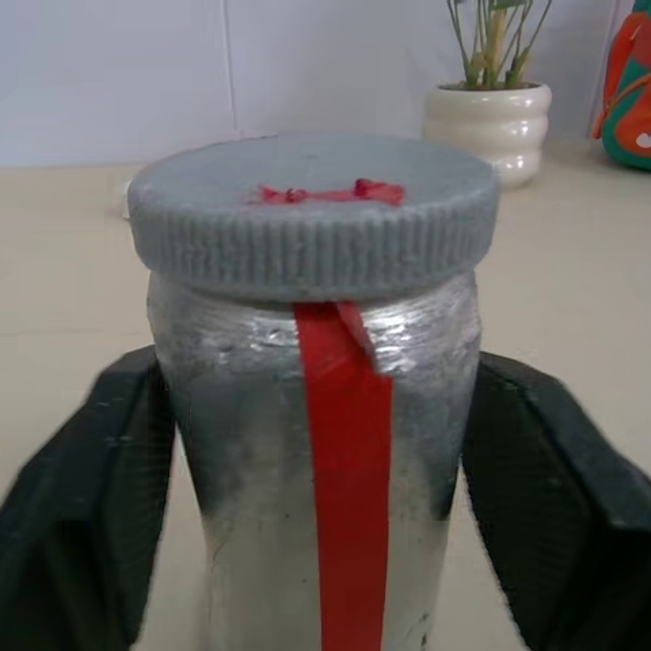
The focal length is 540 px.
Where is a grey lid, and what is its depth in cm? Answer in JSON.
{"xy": [311, 212], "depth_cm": 5.8}
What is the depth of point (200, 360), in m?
0.067
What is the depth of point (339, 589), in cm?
7.4
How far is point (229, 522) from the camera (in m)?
0.076
